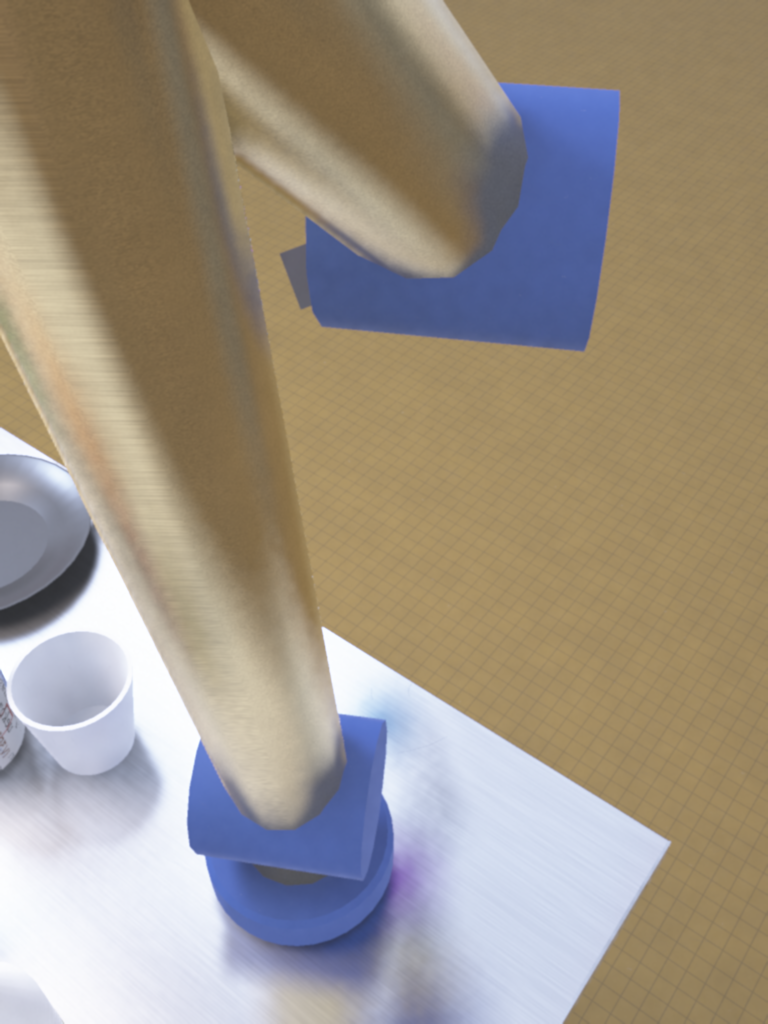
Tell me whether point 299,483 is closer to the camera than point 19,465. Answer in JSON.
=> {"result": false}
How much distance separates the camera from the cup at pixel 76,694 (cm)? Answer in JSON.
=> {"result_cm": 80.4}
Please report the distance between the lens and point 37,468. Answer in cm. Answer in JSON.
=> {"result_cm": 97.9}
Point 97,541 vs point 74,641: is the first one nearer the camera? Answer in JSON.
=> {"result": false}
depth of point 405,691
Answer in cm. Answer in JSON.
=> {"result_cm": 82.9}
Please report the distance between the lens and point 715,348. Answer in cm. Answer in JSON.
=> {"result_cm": 247.4}
